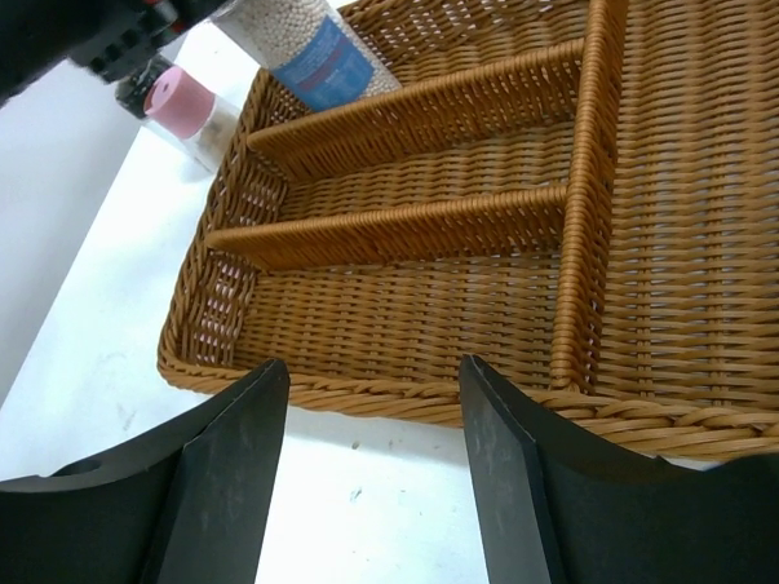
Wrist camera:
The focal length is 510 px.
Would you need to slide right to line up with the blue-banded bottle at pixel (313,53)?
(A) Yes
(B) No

(B) No

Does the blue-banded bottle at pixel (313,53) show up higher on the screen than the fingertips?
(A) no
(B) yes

(B) yes

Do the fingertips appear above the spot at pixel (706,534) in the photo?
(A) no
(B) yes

(B) yes

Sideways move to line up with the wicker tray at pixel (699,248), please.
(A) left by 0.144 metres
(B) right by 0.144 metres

(B) right by 0.144 metres

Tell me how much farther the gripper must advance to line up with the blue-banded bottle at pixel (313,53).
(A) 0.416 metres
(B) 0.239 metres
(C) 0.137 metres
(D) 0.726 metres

(B) 0.239 metres

